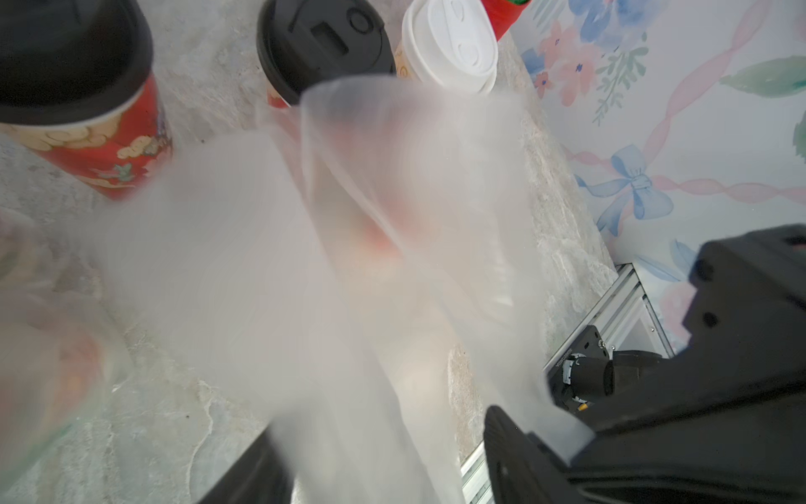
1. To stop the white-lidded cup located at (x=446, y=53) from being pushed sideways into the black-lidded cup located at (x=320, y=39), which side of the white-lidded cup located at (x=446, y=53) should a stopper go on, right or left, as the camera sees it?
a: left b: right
a
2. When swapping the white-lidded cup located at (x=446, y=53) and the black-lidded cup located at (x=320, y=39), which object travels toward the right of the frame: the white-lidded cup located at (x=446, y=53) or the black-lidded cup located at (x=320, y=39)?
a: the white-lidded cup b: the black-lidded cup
b
